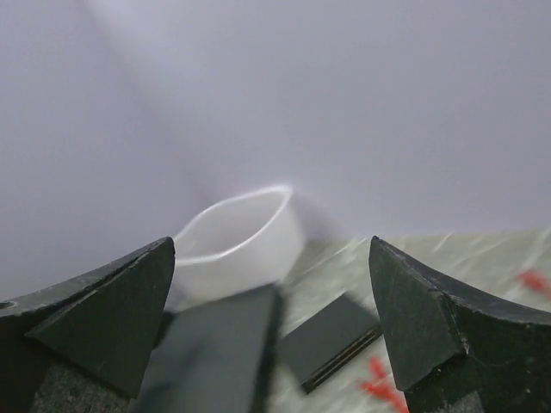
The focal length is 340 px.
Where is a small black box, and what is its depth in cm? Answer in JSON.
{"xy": [322, 344], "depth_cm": 50.7}
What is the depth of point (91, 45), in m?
0.868
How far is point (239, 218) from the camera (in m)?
0.941
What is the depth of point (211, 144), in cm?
85.4
